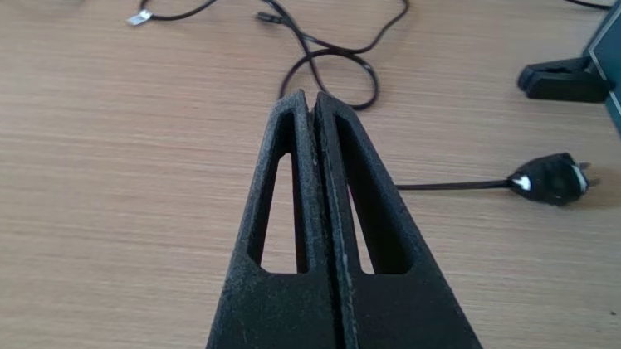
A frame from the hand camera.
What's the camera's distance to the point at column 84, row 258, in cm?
28.4 cm.
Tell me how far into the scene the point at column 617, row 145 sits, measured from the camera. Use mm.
382 mm.
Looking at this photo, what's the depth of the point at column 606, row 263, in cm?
32.3 cm.
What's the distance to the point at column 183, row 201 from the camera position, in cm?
31.3 cm.
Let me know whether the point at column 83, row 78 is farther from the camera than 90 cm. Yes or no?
No.
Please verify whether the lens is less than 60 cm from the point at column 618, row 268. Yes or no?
Yes.
